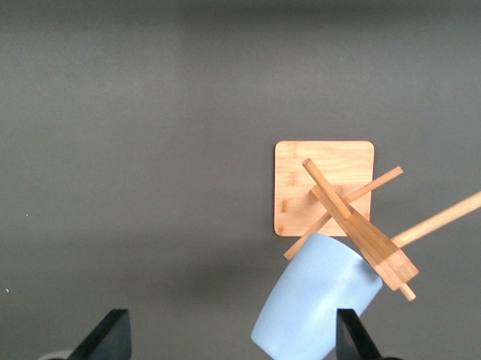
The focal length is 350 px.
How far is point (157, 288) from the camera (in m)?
0.631
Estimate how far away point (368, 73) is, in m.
0.555
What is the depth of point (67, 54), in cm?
55.8
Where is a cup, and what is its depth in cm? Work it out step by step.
Pixel: (326, 277)
Opposite edges: (272, 357), (353, 251)
Span in pixels = √((353 - 272)² + (357 - 251)²) = 133 px
True span ≈ 10.7 cm
Distance from the camera = focal length · true span / span in pixels = 350 · 10.7 / 133 = 28.2 cm
